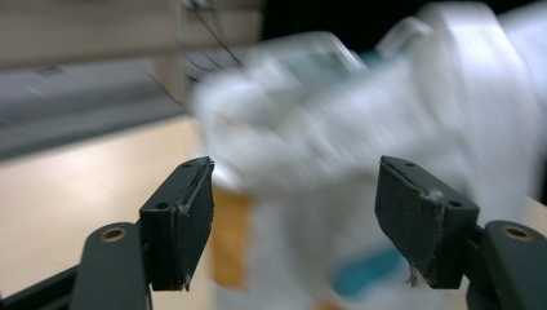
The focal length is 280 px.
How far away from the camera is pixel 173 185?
0.261ft

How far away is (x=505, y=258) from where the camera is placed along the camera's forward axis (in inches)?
2.08

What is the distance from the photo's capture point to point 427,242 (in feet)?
0.228

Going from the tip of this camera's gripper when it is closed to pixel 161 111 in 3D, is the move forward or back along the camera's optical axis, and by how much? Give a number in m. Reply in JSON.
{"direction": "forward", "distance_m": 1.743}

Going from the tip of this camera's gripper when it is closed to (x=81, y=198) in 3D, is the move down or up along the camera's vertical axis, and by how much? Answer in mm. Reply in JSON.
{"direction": "down", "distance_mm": 53}

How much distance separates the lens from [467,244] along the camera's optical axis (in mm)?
64

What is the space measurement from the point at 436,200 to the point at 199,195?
0.210ft

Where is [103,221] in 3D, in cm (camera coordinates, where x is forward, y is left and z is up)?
(36.4, 22.3, -8.7)

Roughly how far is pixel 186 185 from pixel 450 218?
0.221 feet

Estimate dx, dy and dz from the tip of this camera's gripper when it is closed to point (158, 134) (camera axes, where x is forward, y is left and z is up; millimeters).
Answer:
(419, 230, 46)

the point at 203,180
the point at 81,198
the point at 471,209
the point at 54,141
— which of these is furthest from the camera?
the point at 54,141

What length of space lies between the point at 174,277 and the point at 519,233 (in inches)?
3.19

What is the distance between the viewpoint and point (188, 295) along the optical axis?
299 millimetres

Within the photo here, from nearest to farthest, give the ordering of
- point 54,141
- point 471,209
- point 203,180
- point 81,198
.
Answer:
point 471,209 → point 203,180 → point 81,198 → point 54,141

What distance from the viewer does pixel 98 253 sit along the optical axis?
6.1 centimetres

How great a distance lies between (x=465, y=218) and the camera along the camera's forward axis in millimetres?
64

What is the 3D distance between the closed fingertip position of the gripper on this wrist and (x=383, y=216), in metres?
0.036

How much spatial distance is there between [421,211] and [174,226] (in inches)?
2.45

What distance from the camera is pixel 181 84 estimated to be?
5.743 ft

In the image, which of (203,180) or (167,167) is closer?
(203,180)

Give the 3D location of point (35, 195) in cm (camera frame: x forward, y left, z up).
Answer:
(38.5, 33.0, -5.6)

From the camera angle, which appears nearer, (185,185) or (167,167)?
(185,185)

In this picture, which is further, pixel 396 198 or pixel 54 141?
pixel 54 141

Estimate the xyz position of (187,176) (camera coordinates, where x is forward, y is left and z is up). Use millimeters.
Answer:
(85, 26, -6)

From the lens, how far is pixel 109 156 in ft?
1.532

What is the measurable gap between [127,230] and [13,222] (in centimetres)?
40.6

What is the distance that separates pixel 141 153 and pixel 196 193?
17.88 inches
